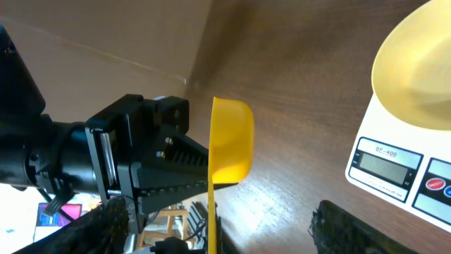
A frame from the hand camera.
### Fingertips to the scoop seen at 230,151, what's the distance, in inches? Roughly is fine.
2 in.

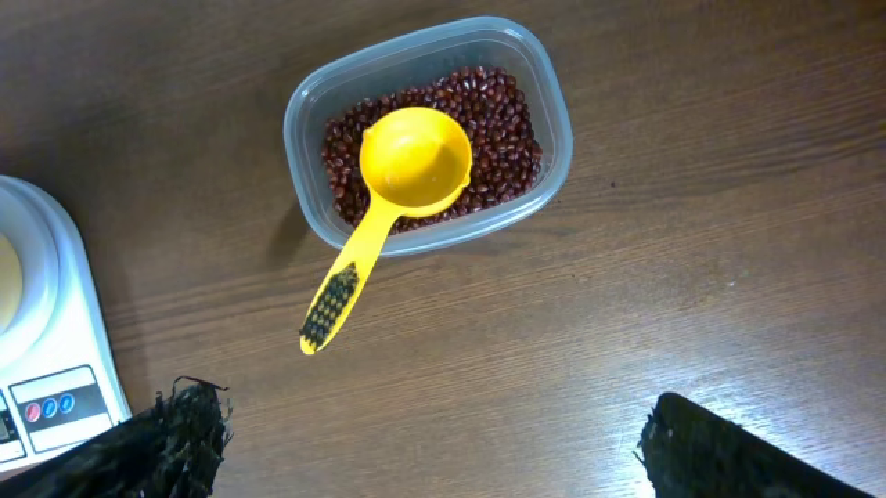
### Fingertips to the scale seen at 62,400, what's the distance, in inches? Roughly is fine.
15 in.

